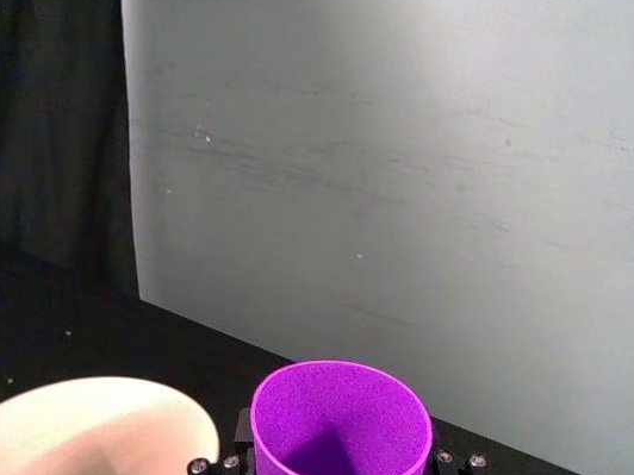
[INFO] distance from camera to the cup at 337,443 (centimeters): 16.1
[INFO] distance from camera to the bowl at 4,456 (centimeters): 24.7
[INFO] distance from camera to point 107,4 (centimeters): 78.5
[INFO] distance from camera to point 29,73 (centimeters): 79.0
[INFO] distance from camera to point 465,227 (centimeters): 68.9
[INFO] distance from camera to point 442,416 (centimeters): 76.3
